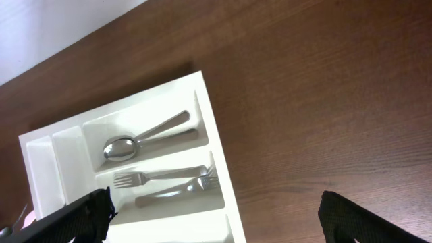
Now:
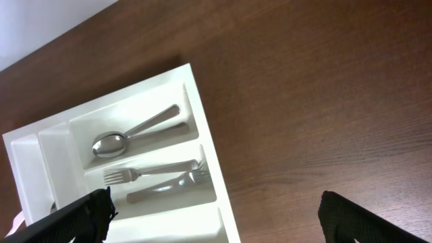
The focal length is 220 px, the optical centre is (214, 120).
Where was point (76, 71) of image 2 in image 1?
[90, 75]
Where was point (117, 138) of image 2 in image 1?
[128, 142]
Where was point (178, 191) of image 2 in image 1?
[186, 196]
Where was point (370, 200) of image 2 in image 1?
[382, 212]
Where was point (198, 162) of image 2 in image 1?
[207, 168]
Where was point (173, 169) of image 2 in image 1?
[182, 174]
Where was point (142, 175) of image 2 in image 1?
[151, 179]
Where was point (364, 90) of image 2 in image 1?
[376, 100]
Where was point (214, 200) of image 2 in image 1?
[223, 206]
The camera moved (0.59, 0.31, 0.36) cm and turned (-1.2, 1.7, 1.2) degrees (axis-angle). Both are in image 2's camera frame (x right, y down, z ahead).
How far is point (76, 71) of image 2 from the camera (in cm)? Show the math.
Match in image 1: (90, 75)
Lens distortion: small
Without the rotation = (90, 75) rotated by (1.2, -1.7, -1.2) degrees = (80, 72)
Disparity in x = 80 - 76 = 4 px, too small to triangulate
Estimated depth ≈ 46.0 cm
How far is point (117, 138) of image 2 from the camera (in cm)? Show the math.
Match in image 1: (128, 142)
Lens distortion: small
Without the rotation = (128, 142) rotated by (1.2, -1.7, -1.2) degrees = (121, 139)
Disparity in x = 121 - 117 = 4 px, too small to triangulate
Estimated depth ≈ 41.9 cm
